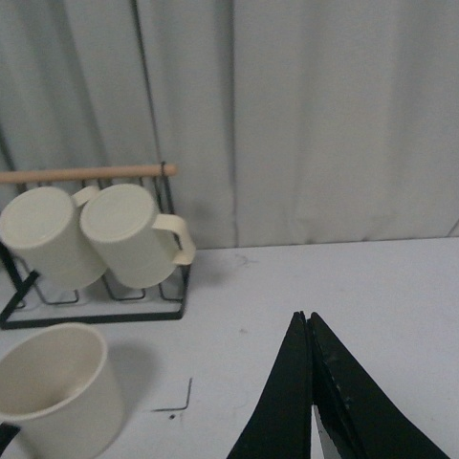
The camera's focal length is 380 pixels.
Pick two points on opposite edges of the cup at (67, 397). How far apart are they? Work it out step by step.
Actual span ≈ 11.7 cm
Edge pixels: (16, 346), (112, 441)
Apparent span = √((112 - 16)² + (441 - 346)²) = 135 px
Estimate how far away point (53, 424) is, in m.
0.276
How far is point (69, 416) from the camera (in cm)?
28.1
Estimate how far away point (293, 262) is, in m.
0.566
